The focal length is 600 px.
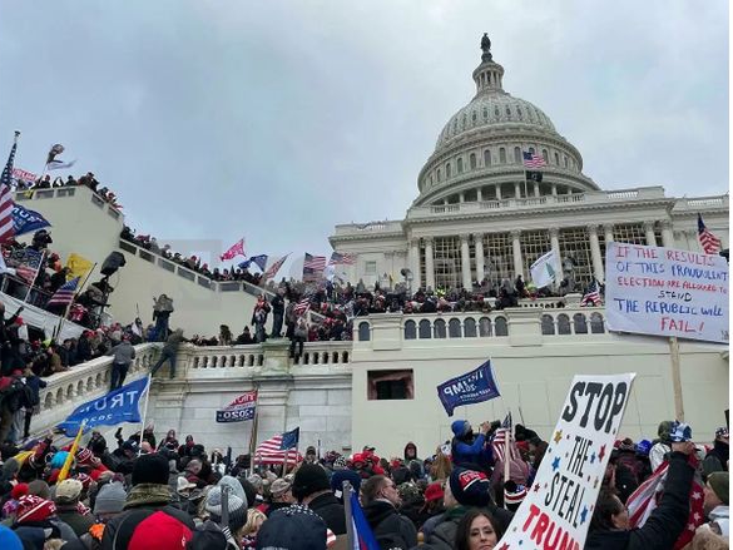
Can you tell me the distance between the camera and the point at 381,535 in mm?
4122

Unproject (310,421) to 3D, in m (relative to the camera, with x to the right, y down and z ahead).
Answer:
(-1.62, 4.23, 17.29)

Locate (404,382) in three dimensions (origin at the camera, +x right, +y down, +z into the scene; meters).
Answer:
(1.09, 3.13, 17.41)

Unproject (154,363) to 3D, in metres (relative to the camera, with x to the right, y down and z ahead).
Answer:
(-6.48, 2.72, 18.34)

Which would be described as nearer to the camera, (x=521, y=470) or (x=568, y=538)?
(x=568, y=538)

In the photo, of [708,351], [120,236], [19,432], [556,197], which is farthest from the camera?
[556,197]

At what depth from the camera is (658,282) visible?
753 centimetres

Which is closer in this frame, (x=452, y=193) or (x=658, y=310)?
(x=658, y=310)

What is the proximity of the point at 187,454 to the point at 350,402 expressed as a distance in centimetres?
586

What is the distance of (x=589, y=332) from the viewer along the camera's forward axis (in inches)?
693

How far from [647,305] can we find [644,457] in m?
1.88

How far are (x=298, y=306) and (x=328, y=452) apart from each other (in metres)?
5.67

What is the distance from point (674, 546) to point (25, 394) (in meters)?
11.4

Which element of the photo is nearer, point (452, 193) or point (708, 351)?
point (708, 351)

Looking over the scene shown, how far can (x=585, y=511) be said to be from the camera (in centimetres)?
324

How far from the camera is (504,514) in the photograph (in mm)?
4361

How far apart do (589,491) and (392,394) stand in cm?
1423

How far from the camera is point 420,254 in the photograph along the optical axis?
61029 mm

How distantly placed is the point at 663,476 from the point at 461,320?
44.4ft

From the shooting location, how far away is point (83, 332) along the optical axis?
17.2m

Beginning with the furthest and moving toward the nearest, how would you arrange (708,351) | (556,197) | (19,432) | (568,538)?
(556,197) → (708,351) → (19,432) → (568,538)

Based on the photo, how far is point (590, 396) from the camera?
12.3 feet

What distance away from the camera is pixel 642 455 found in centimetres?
753
